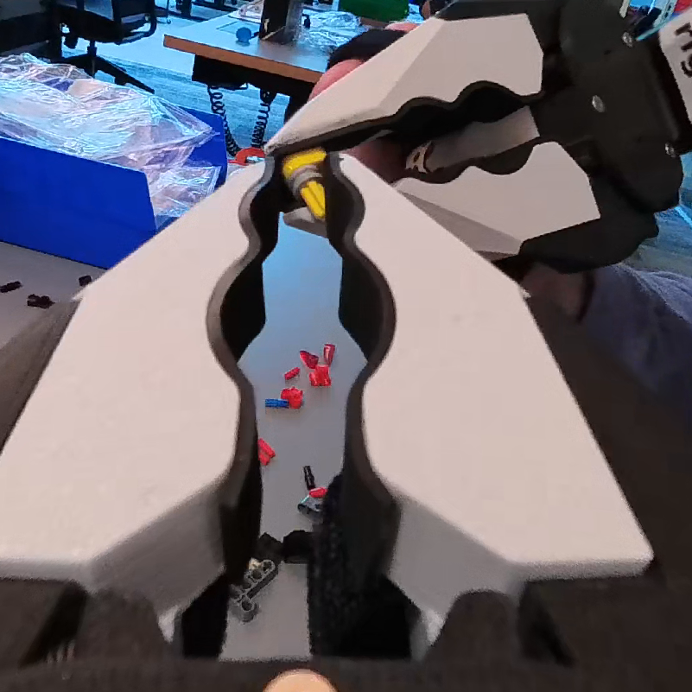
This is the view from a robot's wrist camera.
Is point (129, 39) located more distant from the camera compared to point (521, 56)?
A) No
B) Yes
B

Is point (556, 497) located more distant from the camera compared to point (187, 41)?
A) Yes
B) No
B

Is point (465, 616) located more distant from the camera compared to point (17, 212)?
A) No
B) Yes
A

